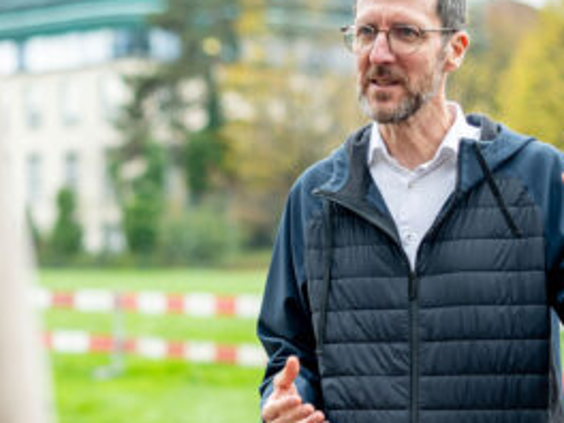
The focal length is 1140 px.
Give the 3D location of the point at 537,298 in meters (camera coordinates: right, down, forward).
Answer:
(0.64, 0.22, 2.94)

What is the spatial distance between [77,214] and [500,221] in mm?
51864

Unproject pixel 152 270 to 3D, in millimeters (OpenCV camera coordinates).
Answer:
(-5000, 2265, 43890)

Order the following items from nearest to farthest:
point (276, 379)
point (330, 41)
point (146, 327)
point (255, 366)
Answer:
1. point (276, 379)
2. point (255, 366)
3. point (146, 327)
4. point (330, 41)

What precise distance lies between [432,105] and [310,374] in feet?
2.65

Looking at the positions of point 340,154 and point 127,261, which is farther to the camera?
point 127,261

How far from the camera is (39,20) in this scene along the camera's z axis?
6293 cm

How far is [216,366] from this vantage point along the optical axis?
43.6 ft

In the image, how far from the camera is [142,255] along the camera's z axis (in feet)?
153

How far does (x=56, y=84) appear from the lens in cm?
6504

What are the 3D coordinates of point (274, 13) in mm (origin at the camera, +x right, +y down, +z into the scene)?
(-318, -7237, 42713)

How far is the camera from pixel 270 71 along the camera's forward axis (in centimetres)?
4136

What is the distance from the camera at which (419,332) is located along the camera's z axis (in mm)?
2971

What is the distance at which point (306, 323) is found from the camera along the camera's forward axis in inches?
127

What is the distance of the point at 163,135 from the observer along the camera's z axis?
2063 inches

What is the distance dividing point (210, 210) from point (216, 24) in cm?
950

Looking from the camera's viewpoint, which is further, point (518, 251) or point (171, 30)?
point (171, 30)

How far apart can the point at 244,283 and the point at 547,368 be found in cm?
2531

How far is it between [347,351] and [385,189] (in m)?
0.47

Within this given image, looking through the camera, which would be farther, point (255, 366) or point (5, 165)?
point (255, 366)

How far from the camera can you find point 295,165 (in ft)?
134

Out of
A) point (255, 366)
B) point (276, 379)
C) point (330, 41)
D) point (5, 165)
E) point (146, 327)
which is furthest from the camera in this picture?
point (330, 41)

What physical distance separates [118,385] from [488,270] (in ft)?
33.4
